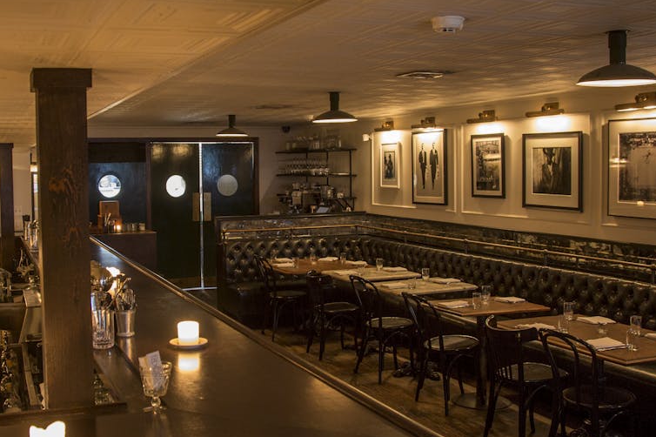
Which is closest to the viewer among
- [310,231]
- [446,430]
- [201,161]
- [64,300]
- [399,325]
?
[64,300]

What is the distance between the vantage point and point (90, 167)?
12979mm

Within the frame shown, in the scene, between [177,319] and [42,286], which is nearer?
[42,286]

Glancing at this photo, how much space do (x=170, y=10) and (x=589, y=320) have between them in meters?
4.94

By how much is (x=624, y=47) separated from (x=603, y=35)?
14cm

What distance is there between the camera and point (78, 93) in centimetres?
273

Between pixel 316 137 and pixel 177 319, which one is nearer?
pixel 177 319

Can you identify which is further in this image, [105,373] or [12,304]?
[12,304]

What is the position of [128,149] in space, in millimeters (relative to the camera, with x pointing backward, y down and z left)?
(-13200, -1176, 3386)

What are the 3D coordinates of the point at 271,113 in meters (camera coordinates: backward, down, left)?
(-10.61, -1.40, 0.77)

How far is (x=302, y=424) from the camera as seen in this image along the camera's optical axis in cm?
233

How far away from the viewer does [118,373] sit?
121 inches

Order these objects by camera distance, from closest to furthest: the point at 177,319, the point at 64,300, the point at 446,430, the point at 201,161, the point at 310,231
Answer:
the point at 64,300 → the point at 177,319 → the point at 446,430 → the point at 310,231 → the point at 201,161

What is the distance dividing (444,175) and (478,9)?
6.67 meters

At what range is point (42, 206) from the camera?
2.68 m

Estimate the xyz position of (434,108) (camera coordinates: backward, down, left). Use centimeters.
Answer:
(-1011, -137, -132)

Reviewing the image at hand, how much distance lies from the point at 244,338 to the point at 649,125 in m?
5.03

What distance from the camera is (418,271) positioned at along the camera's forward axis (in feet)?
33.1

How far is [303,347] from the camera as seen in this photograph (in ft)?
30.0

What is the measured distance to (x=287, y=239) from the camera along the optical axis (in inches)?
437

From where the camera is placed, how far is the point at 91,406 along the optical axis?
2554 millimetres

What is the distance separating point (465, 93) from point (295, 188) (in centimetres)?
590

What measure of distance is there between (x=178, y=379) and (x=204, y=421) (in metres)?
0.57
